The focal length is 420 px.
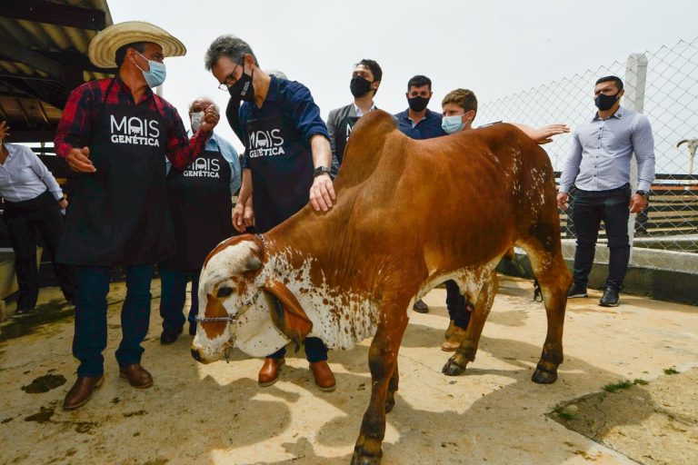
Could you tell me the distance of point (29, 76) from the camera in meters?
7.45

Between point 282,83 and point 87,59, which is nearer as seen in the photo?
point 282,83

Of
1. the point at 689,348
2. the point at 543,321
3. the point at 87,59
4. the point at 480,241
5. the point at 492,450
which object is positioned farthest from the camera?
the point at 87,59

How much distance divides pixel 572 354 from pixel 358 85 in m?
2.99

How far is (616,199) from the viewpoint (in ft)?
15.6

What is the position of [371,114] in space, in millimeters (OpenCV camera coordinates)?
(124, -654, 2352)

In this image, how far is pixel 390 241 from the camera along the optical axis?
205 cm

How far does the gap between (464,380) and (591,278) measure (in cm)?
366

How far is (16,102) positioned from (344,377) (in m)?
11.3

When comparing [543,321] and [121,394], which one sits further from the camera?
[543,321]

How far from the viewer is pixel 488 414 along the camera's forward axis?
2.39 metres

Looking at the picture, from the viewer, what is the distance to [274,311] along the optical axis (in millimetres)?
2039

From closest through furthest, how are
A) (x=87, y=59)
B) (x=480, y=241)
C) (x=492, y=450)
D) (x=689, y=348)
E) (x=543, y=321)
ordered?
(x=492, y=450), (x=480, y=241), (x=689, y=348), (x=543, y=321), (x=87, y=59)

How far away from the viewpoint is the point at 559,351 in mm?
2871

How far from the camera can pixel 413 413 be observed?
2.42 m

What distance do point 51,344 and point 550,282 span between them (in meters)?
4.22

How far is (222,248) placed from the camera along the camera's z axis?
6.72 feet

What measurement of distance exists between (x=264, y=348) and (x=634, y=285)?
15.9 ft

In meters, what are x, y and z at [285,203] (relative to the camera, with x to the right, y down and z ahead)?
(-0.43, -0.19, 2.85)

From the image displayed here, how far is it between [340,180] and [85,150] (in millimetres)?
1560

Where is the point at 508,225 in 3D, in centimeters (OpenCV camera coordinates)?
(102, -4, 272)

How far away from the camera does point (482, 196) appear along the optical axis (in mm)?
2492

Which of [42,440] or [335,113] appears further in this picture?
[335,113]
